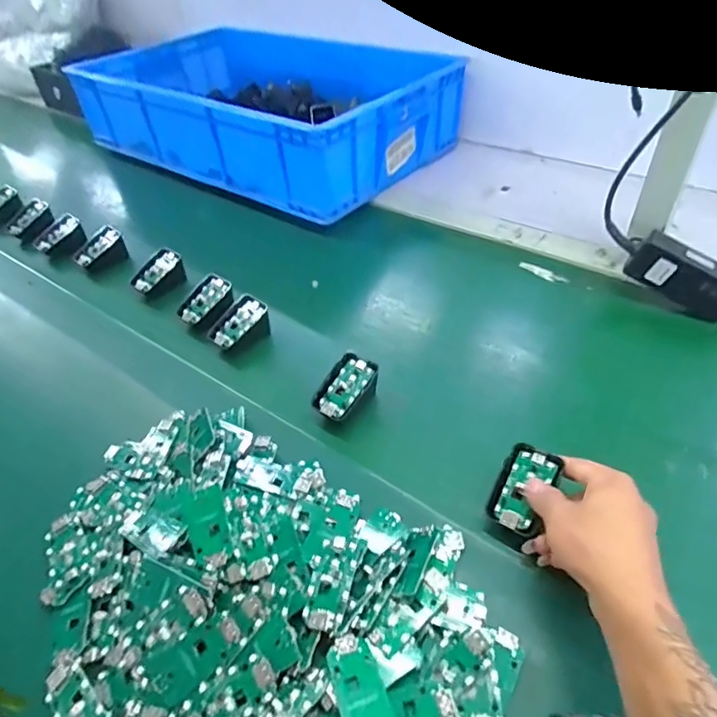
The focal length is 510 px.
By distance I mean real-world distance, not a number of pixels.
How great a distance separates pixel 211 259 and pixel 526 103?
2.186ft

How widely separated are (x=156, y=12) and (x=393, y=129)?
0.864 meters

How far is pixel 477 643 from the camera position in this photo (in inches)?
13.11

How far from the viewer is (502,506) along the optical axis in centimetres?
41.5

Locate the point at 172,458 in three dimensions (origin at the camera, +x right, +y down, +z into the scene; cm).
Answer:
(-17.0, 9.1, 46.9)

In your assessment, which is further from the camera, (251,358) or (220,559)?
(251,358)

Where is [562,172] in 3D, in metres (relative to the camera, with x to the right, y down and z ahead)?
(0.343, -0.312, 0.862)

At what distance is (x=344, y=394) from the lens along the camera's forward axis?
50.1cm

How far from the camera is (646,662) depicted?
0.263 meters

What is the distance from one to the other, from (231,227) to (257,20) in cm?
71.3

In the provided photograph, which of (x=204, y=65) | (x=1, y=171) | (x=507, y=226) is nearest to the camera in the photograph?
(x=507, y=226)

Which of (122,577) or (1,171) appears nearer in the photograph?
(122,577)

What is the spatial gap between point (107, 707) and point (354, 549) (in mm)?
193

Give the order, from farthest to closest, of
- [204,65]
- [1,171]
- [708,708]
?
[1,171]
[204,65]
[708,708]

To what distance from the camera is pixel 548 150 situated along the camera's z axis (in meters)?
0.913

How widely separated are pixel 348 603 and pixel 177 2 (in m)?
1.428

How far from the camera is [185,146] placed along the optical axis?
878 mm

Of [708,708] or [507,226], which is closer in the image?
[708,708]

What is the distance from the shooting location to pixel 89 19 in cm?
133.9

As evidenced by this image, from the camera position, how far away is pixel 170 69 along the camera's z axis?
1.127 meters

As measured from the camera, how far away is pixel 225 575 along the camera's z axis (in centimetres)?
37.8

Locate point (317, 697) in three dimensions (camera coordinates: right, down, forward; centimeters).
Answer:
(-2.6, 21.5, 32.6)

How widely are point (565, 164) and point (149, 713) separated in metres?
0.935
